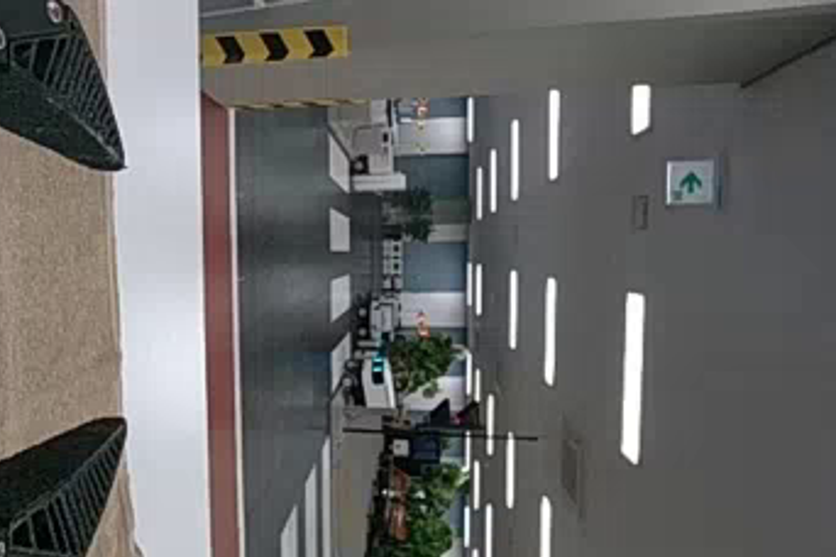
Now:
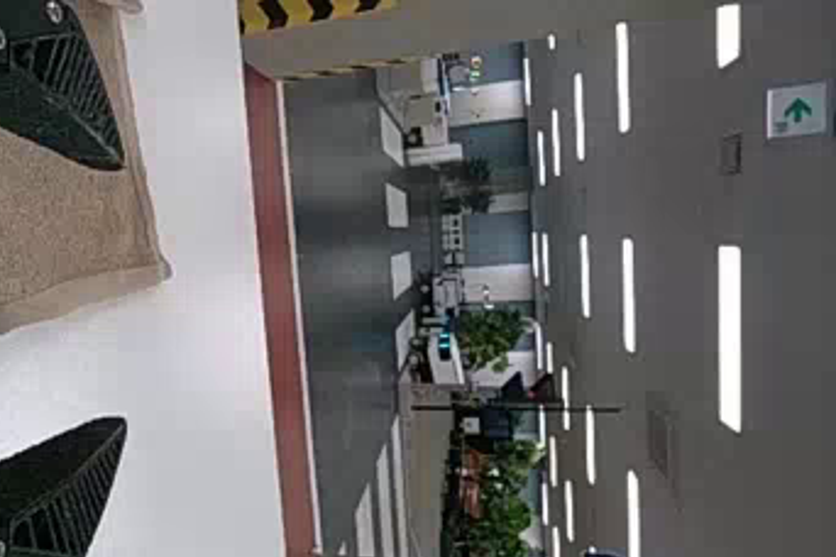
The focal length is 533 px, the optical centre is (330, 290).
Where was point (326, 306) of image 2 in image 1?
[264, 326]
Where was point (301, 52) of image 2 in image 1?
[255, 86]
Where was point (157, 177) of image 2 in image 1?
[126, 257]
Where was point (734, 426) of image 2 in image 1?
[632, 457]
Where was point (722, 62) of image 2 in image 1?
[635, 129]
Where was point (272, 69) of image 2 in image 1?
[226, 98]
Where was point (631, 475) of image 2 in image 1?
[545, 501]
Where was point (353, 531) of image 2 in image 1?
[277, 552]
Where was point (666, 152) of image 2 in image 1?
[587, 202]
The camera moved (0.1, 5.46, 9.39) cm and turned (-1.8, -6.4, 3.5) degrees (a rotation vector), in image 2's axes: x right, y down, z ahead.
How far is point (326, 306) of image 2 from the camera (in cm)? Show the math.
In image 1: (264, 326)
Lens distortion: small
With the camera's turn undone = (264, 326) rotated by (1.8, 6.4, -3.5) degrees = (326, 311)
Disparity in y = 311 − 306 = 5 px, too small to triangulate
Estimated depth ≈ 392.7 cm
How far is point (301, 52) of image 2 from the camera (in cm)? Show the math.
In image 1: (255, 86)
Lens distortion: small
With the camera's turn undone = (255, 86) rotated by (1.8, 6.4, -3.5) degrees = (302, 72)
Disparity in y = 72 − 52 = 20 px
Pixels from centre = 72 − 290 = -218 px
Depth = (focal length × move down − pixels from centre × move ahead) / disparity = (533 × 5.46 − (-218) × 9.39) / 20 = (2910.18 − (-2047.02)) / 20 = 4957.2 / 20 = 247.9 cm
